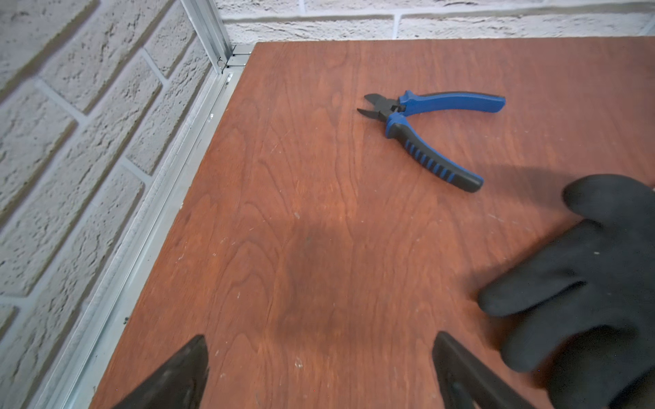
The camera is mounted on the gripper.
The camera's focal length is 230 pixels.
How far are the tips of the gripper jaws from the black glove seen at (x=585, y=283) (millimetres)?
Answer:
188 mm.
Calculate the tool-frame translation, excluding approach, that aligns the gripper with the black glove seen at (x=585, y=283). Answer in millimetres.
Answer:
179 mm to the right and 23 mm down.
